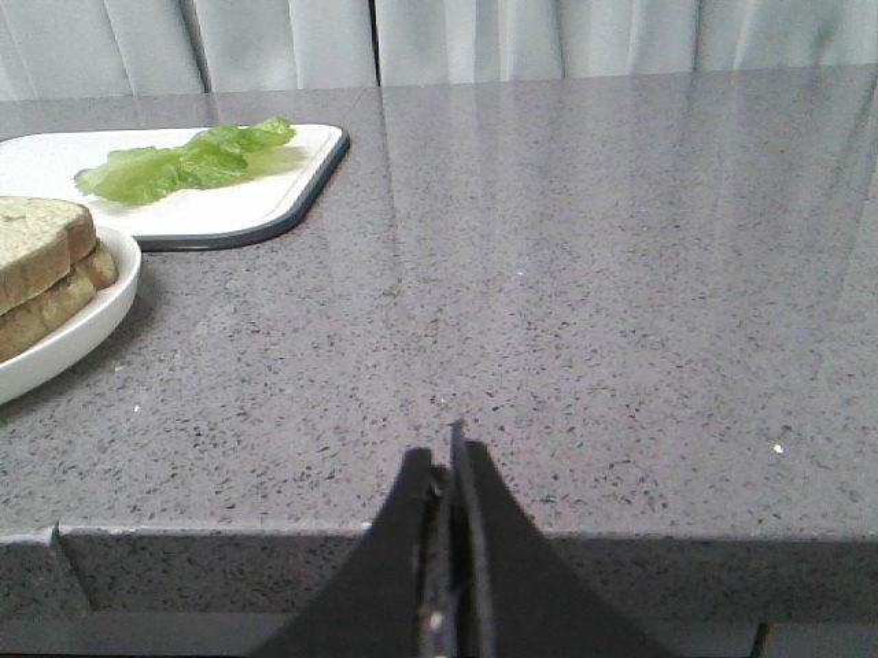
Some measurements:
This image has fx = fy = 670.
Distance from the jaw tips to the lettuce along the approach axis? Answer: 34 cm
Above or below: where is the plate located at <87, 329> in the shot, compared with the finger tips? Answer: above
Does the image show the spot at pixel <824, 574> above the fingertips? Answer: no
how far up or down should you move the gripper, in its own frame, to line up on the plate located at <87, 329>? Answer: down: 3 cm
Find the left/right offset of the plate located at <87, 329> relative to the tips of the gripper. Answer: left: 15 cm
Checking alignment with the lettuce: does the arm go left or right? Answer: left
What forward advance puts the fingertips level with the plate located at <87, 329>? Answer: 16 cm
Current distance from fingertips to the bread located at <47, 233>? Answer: 27 cm
